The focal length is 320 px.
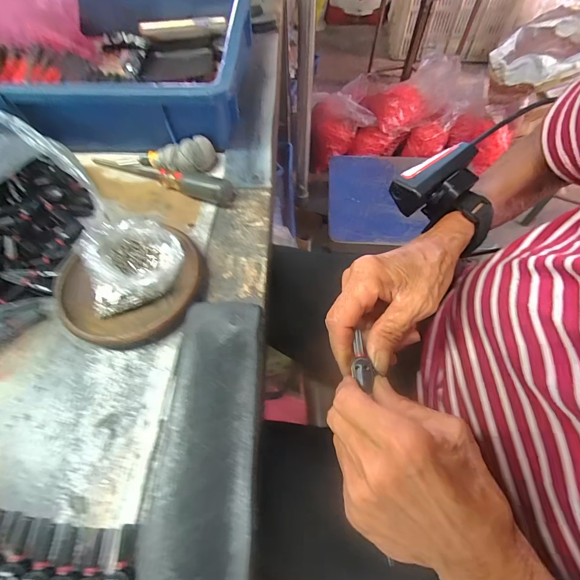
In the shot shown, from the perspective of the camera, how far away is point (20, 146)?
295 millimetres

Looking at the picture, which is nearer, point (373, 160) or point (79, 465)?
point (79, 465)

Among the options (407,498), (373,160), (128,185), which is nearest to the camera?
(407,498)

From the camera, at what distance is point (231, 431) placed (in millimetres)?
209

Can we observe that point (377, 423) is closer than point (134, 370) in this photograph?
Yes

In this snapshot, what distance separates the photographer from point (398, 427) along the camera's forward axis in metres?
0.16

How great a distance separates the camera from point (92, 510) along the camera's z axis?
197 mm

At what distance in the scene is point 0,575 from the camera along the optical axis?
6.81 inches

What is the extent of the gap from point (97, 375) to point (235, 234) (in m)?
0.16

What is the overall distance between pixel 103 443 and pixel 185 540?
0.283 feet

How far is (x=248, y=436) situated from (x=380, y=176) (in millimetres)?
1054

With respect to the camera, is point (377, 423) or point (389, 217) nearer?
point (377, 423)

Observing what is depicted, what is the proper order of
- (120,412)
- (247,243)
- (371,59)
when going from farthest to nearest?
(371,59) → (247,243) → (120,412)

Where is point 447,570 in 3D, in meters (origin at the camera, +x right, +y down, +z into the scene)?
(0.078, 0.139, 0.158)

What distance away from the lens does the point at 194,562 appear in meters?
0.17

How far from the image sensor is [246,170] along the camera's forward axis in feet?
1.12

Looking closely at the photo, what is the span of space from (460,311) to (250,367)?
0.18m

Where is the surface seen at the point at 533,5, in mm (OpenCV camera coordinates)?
(1074, -1250, 1403)

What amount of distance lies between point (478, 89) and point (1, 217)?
4.481 ft

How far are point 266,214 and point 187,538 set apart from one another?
26.0 centimetres

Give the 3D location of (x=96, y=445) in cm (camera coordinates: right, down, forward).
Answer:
(-13.1, 10.6, 21.7)

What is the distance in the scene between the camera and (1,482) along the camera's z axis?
0.677 feet

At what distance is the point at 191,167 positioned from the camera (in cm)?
33.8
